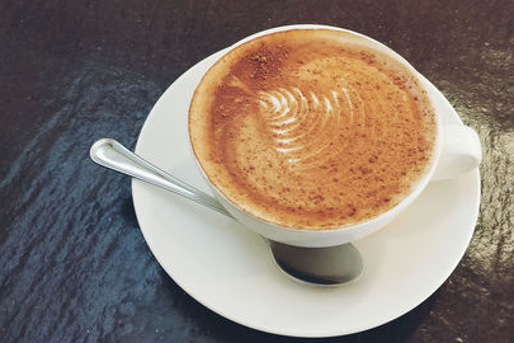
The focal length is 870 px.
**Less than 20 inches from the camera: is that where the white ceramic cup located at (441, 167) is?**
yes

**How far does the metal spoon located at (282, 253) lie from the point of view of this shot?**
Maybe 36.6 centimetres.

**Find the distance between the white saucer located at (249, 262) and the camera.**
Approximately 36.6 centimetres.

